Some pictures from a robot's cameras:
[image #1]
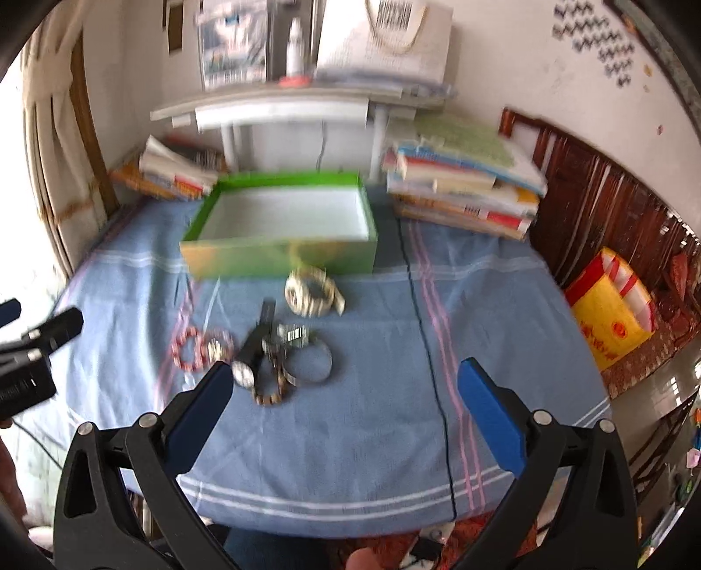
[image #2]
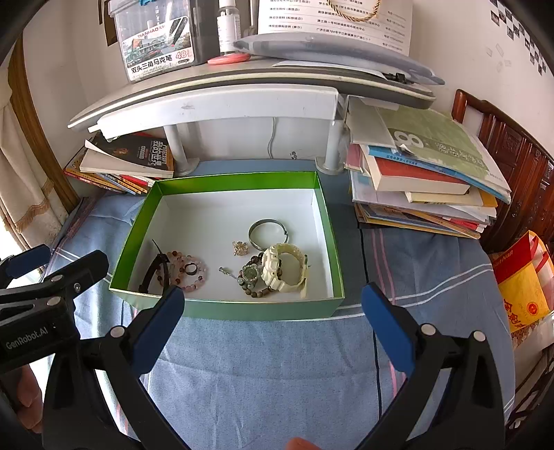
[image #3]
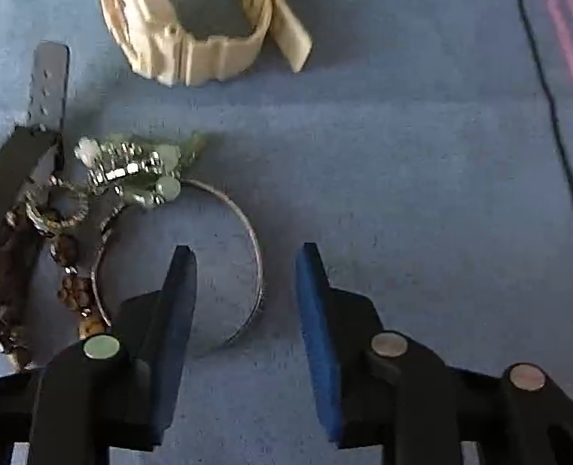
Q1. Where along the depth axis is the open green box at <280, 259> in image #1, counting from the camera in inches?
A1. 13.8

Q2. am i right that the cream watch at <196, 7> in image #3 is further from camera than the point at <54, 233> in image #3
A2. Yes

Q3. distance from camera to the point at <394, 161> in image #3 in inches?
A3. 6.2

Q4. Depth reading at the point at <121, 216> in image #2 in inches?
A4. 14.5

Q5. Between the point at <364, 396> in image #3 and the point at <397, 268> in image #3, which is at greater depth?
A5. point at <397, 268> in image #3

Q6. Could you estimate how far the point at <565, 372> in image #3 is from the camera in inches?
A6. 5.7

